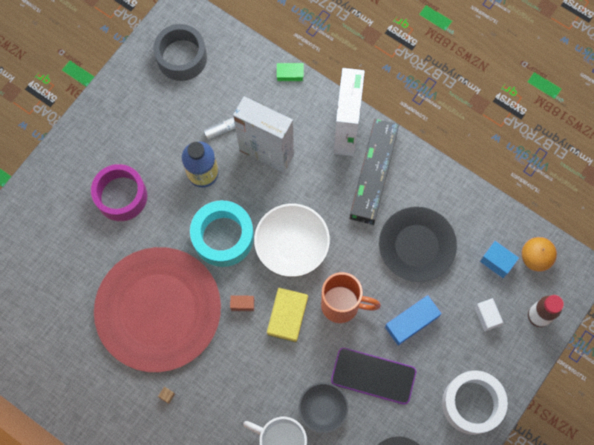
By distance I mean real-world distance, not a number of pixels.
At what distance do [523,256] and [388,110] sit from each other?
0.859m

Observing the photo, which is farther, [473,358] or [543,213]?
[543,213]

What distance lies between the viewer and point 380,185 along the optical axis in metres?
1.810

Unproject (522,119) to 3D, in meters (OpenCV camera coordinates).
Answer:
(0.581, -0.265, 2.530)

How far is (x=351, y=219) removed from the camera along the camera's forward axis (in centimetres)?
182.5

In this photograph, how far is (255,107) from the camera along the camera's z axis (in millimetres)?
1699

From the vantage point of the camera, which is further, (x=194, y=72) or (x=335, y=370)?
(x=194, y=72)

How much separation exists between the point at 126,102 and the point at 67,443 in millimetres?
649

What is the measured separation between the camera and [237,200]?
72.55 inches

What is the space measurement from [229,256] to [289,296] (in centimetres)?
12.9

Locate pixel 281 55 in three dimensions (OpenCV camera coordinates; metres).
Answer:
(-0.030, -0.327, 1.924)

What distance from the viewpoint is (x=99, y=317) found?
176.9 centimetres

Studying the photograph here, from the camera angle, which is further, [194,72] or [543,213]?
[543,213]

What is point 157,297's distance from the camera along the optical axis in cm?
178.9

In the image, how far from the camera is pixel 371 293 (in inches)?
70.55

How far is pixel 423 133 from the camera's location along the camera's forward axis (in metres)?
2.521

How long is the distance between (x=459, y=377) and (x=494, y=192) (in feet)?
1.200
